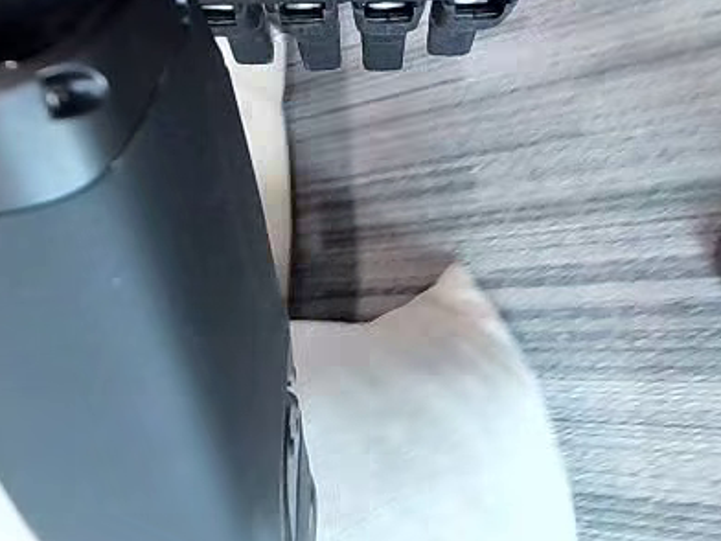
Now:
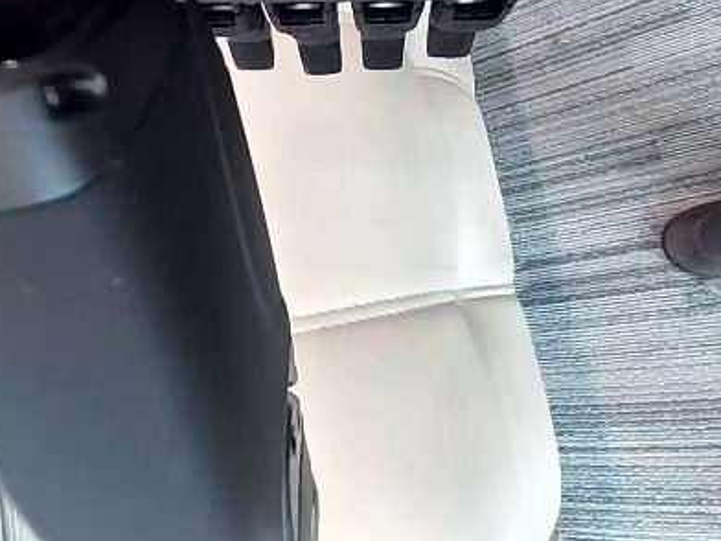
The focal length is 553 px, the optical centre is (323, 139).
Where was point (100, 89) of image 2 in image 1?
on the gripper
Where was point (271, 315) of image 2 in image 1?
on the gripper
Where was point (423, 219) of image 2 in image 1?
hidden
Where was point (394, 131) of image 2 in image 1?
hidden
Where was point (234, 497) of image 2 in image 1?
on the gripper
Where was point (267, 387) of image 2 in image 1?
on the gripper
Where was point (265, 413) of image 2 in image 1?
on the gripper
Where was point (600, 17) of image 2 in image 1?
out of view
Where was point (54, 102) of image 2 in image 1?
on the gripper
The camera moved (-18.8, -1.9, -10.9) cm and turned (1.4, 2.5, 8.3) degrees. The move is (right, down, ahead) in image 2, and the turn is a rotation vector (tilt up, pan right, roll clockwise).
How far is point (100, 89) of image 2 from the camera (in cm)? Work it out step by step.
Match in image 1: it moves with the camera, so can't triangulate
Estimated depth: about 4.6 cm
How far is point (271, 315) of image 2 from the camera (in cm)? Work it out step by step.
Match in image 1: it moves with the camera, so can't triangulate
Estimated depth: about 7.3 cm
